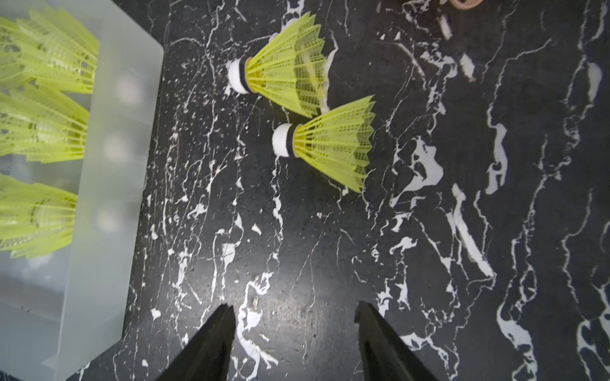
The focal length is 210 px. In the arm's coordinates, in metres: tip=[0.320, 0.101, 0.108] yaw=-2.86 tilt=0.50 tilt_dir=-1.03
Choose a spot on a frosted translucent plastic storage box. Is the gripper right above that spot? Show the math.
Frosted translucent plastic storage box: pixel (56, 315)
Where the gripper would land: (312, 256)
Offset right in the image ~ -0.281 m
Offset up in the image ~ -0.073 m
Image right, in the arm's axes = (cos(yaw), sin(yaw)) = (cos(-2.86), sin(-2.86)) = (-0.961, -0.278)
Image up, in the arm's axes = (-sin(yaw), cos(yaw)) = (0.278, -0.961)
Move = offset right * image right + offset up * image up = -0.281 * (-0.961, -0.278) + (-0.073) * (0.278, -0.961) = (0.250, 0.148) m
New position = tip + move = (0.320, 0.101) + (0.250, 0.148) = (0.570, 0.249) m
Length of the move = sqrt(0.250**2 + 0.148**2) = 0.291 m
Lined up (within 0.02 m)? 0.291 >= 0.02, so no
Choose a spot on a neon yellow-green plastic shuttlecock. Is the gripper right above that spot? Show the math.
Neon yellow-green plastic shuttlecock: pixel (45, 233)
Where the gripper would land: (312, 256)
Offset right in the image ~ -0.232 m
Offset up in the image ~ 0.018 m
Image right, in the arm's axes = (cos(yaw), sin(yaw)) = (cos(-2.86), sin(-2.86)) = (-0.961, -0.278)
Image up, in the arm's axes = (-sin(yaw), cos(yaw)) = (0.278, -0.961)
Move = offset right * image right + offset up * image up = -0.232 * (-0.961, -0.278) + 0.018 * (0.278, -0.961) = (0.228, 0.047) m
New position = tip + move = (0.320, 0.101) + (0.228, 0.047) = (0.548, 0.148) m
Length of the move = sqrt(0.228**2 + 0.047**2) = 0.233 m
Lined up (within 0.02 m)? 0.233 >= 0.02, so no
